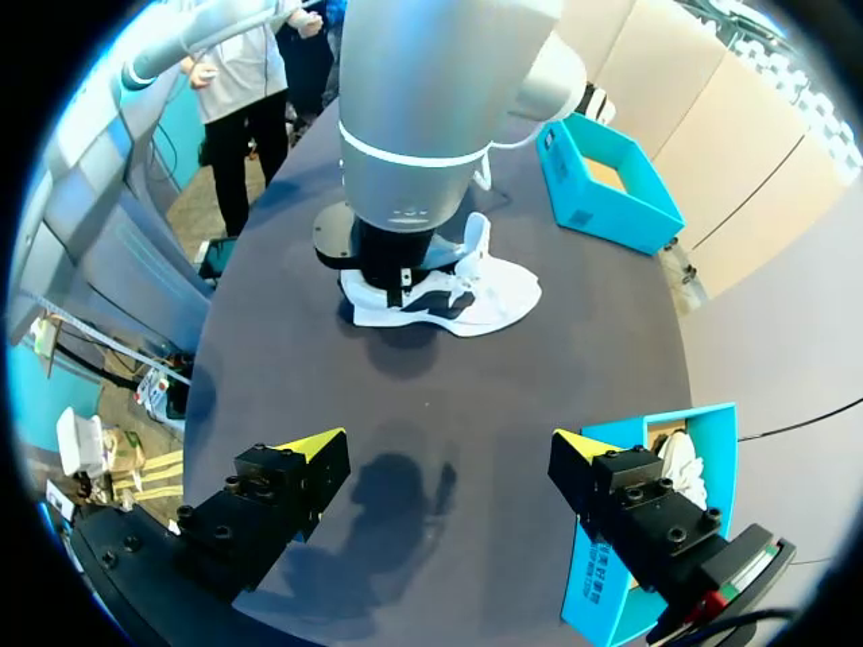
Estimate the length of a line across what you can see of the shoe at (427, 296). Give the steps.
Actual size: about 23.4 cm
Opposite edges: (363, 325), (508, 261)
Apparent size = sqrt((508 - 363)^2 + (325 - 261)^2) = 158 px
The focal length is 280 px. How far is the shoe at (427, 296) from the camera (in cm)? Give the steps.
Depth = focal length * actual size / apparent size = 280 * 23.4 / 158 = 41.5 cm
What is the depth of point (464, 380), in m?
0.40
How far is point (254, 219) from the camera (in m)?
0.44
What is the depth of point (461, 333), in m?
0.41
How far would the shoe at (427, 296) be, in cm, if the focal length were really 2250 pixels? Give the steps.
Depth = focal length * actual size / apparent size = 2250 * 23.4 / 158 = 333.2 cm
